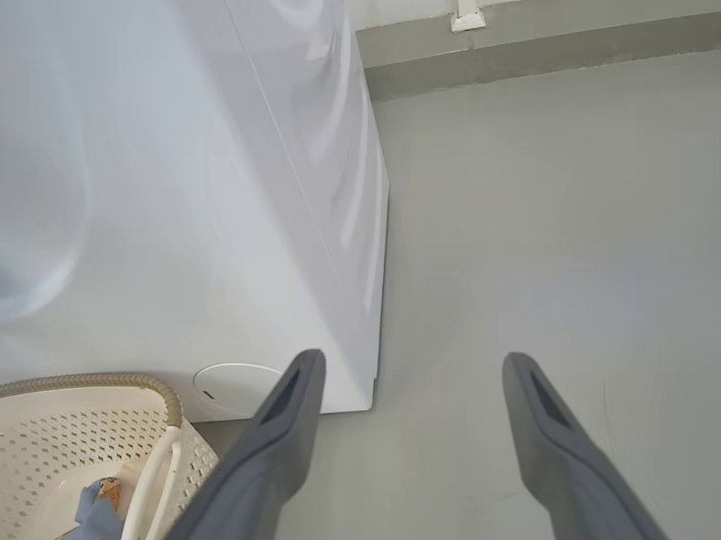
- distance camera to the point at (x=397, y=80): 90.5cm
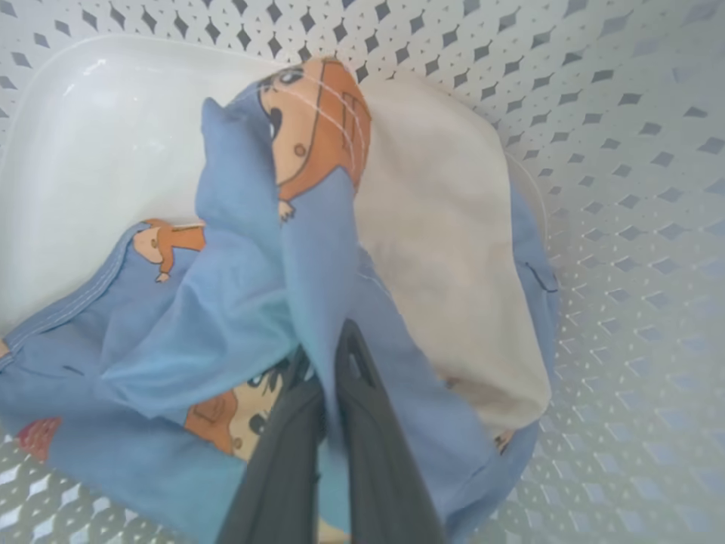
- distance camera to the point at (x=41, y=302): 15.9cm
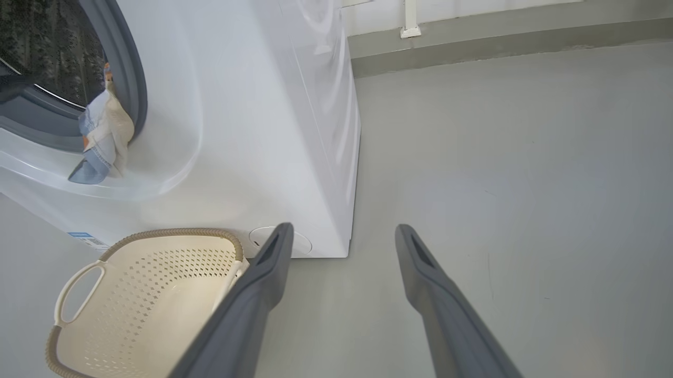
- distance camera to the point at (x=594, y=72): 68.7cm
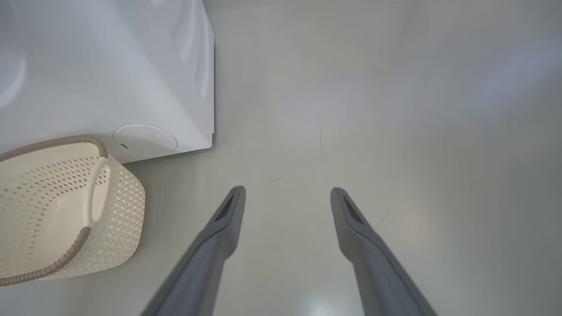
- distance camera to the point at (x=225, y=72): 59.6cm
